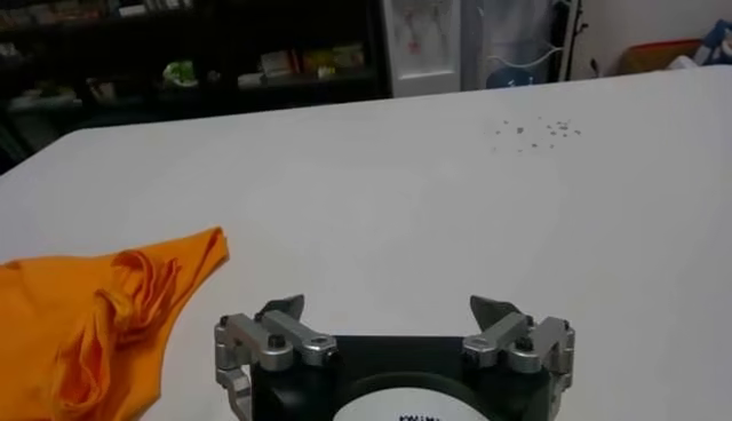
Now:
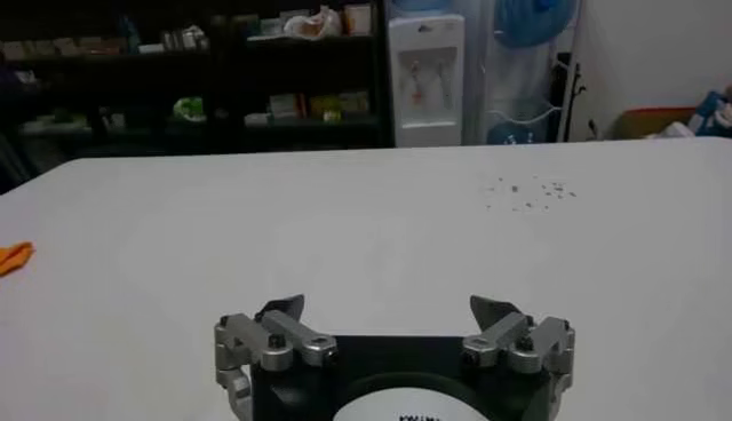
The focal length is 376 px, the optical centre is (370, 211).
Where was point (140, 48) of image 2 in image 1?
[120, 11]
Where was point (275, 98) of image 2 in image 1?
[266, 57]
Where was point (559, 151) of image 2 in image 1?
[562, 90]
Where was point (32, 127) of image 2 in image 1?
[20, 103]
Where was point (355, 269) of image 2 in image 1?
[366, 217]
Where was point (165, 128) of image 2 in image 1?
[157, 95]
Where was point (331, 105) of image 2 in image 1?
[324, 61]
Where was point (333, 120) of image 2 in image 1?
[328, 76]
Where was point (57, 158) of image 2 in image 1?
[51, 134]
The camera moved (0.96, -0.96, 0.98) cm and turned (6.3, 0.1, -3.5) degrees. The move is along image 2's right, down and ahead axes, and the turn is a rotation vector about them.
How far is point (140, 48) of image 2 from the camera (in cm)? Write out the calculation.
Match in image 1: (120, 11)
Lens distortion: small
Without the rotation = (120, 11) rotated by (-6.3, -0.1, 3.5) degrees = (143, 47)
Disparity in x = 143 - 140 = 3 px, too small to triangulate
Estimated depth ≈ 180.2 cm
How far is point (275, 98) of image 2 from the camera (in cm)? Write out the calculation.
Match in image 1: (266, 57)
Lens distortion: small
Without the rotation = (266, 57) rotated by (-6.3, -0.1, 3.5) degrees = (277, 98)
Disparity in x = 277 - 275 = 2 px, too small to triangulate
Estimated depth ≈ 194.8 cm
